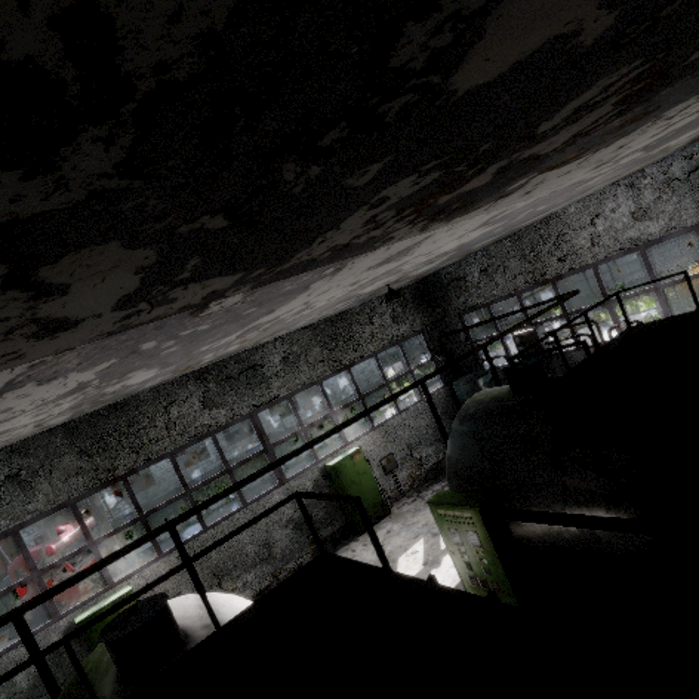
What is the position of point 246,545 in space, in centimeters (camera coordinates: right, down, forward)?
(-301, 573, 1327)

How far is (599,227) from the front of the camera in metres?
14.1

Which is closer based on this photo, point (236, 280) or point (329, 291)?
point (236, 280)

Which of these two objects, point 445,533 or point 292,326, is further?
point 292,326

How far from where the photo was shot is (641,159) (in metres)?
10.3

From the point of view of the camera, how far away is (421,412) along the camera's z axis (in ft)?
59.2

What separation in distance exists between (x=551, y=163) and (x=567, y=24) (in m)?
3.85

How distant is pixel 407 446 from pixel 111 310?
14937 mm

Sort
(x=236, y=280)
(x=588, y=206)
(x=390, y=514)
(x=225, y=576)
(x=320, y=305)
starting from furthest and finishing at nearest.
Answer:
(x=390, y=514) → (x=588, y=206) → (x=225, y=576) → (x=320, y=305) → (x=236, y=280)

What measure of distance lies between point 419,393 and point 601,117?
14.2 meters

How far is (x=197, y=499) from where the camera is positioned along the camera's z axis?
30184 millimetres

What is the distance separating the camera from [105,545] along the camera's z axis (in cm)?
1601

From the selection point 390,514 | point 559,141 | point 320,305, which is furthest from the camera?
point 390,514

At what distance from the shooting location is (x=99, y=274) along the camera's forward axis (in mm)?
2615

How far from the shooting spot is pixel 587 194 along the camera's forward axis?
531 inches

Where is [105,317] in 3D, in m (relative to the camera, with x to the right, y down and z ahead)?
(-1.87, -0.24, 3.55)

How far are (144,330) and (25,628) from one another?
4354mm

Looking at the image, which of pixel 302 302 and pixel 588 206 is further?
pixel 588 206

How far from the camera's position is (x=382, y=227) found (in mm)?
4990

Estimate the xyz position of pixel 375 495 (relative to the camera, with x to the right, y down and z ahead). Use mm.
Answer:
(836, 4889, 15534)

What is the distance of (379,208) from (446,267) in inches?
585

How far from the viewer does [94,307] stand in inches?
124

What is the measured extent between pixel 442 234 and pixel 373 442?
1009 centimetres
